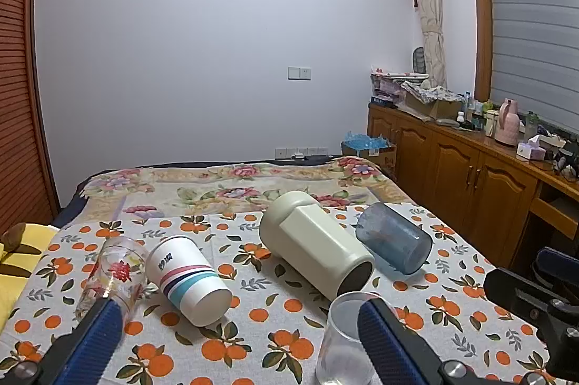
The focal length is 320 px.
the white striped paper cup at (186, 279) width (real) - 2.3 inches.
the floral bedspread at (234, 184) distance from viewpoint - 53.1 inches.
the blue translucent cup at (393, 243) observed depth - 15.1 inches.
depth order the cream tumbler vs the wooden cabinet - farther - The wooden cabinet.
